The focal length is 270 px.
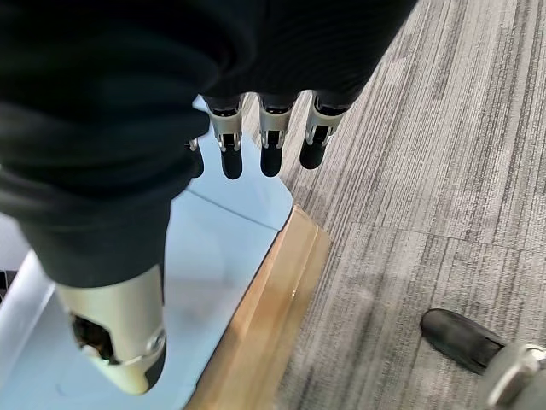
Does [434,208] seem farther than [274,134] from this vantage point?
Yes

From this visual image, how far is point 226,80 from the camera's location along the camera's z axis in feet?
0.249

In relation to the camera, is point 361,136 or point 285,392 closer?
point 285,392

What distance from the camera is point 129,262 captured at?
0.064m

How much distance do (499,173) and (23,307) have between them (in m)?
0.670

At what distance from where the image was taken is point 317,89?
82 mm

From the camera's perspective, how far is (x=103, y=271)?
0.204ft

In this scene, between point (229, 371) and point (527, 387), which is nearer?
point (527, 387)

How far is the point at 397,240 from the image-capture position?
1.738 ft

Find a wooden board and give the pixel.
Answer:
(265, 317)

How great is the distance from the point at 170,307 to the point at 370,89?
2.278ft

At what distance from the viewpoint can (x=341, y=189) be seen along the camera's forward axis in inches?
25.01

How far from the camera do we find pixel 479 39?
0.585 m

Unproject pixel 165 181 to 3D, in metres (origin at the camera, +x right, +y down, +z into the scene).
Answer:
(-0.021, -0.008, 0.060)

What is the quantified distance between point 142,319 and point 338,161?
0.657 m

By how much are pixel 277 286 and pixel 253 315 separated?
0.210 feet

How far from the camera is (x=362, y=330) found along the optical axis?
1.666 feet

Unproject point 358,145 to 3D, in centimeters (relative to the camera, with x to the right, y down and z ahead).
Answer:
(24.0, -17.5, 65.3)
